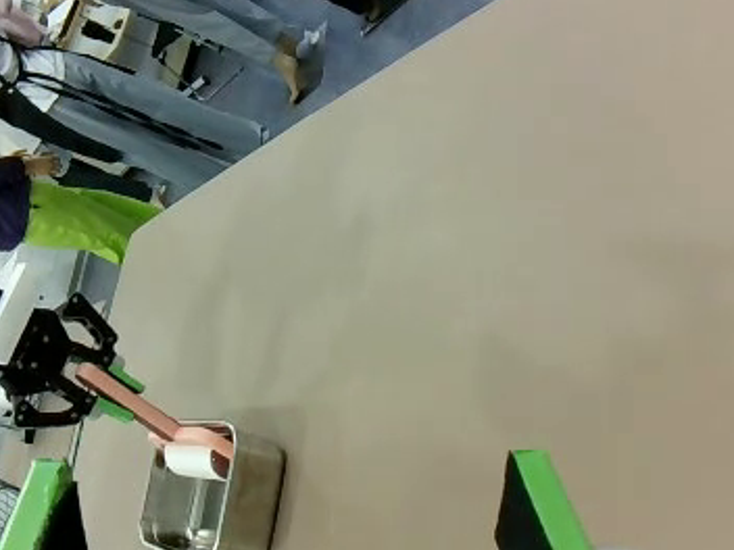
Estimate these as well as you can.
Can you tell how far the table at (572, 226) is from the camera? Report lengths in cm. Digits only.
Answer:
45.9
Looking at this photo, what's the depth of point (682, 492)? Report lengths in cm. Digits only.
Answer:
33.9
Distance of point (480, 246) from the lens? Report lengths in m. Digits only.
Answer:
0.523
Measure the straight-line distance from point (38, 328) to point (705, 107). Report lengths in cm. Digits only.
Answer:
52.8
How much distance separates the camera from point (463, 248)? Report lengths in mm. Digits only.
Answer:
538
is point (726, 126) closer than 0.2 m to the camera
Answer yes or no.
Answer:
No.
